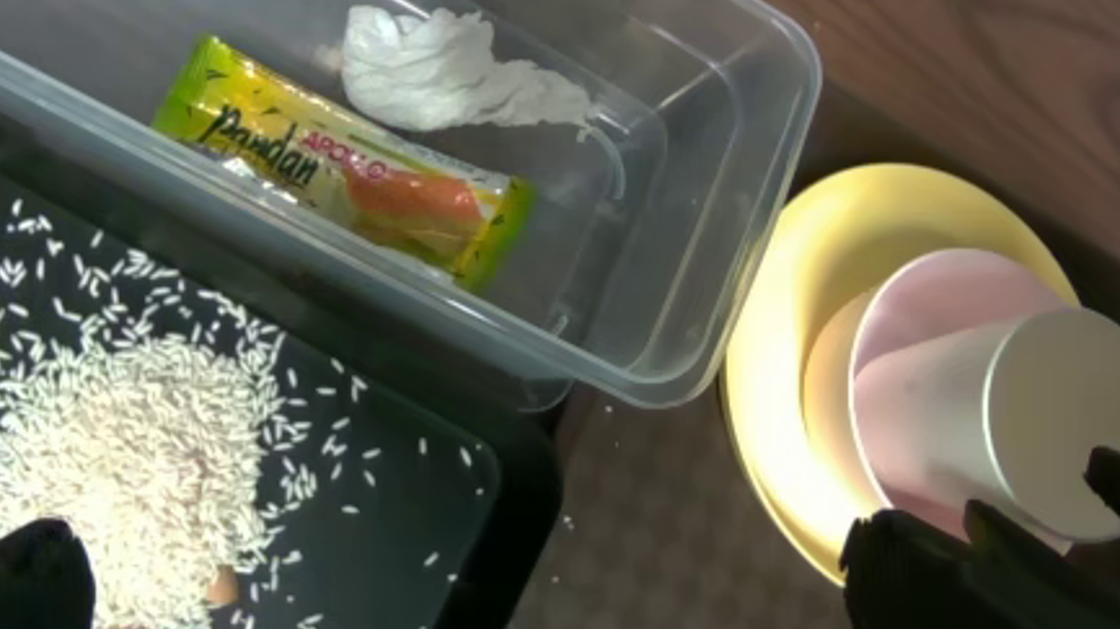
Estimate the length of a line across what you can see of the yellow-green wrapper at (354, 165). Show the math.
Physical size ≈ 13.2 cm
Opposite edges: (180, 81), (510, 241)
Size in the image = sqrt((510 - 180)^2 + (241 - 81)^2) = 367 px
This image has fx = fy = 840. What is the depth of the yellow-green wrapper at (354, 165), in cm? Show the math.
Depth = focal length * physical size / size in the image = 840 * 13.2 / 367 = 30.2 cm
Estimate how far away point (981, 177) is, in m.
0.399
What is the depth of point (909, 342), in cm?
33.7
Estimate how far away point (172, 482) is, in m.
0.287
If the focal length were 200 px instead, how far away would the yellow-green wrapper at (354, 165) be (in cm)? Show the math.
Depth = focal length * physical size / size in the image = 200 * 13.2 / 367 = 7.2 cm
